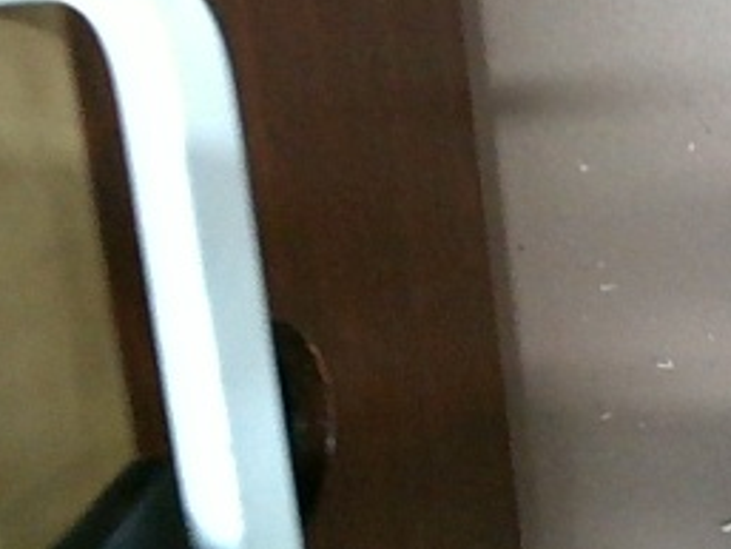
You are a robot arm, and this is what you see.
Prompt: Of point (430, 393) and the bar seen at (223, 374), which sits deeper in the scene?
Response: point (430, 393)

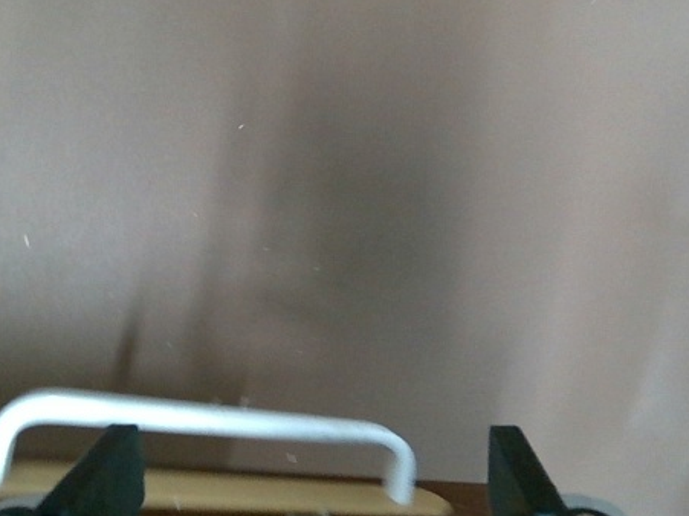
Prompt: Of point (89, 116) and point (495, 171), which sits deeper in the scene?
Response: point (495, 171)

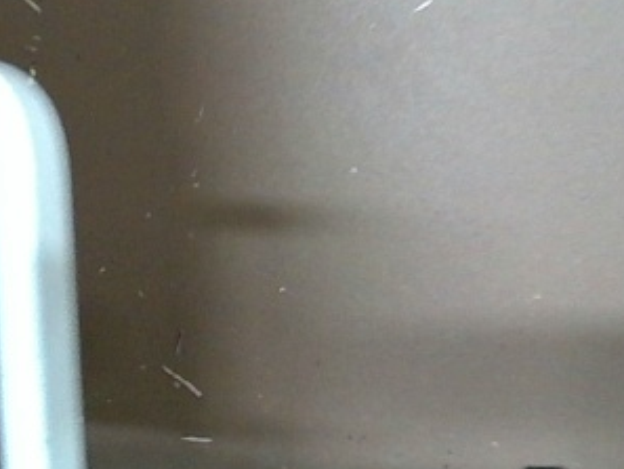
Prompt: Of the bar seen at (26, 354) and point (181, 93), which sits deeper in the scene?
Response: point (181, 93)

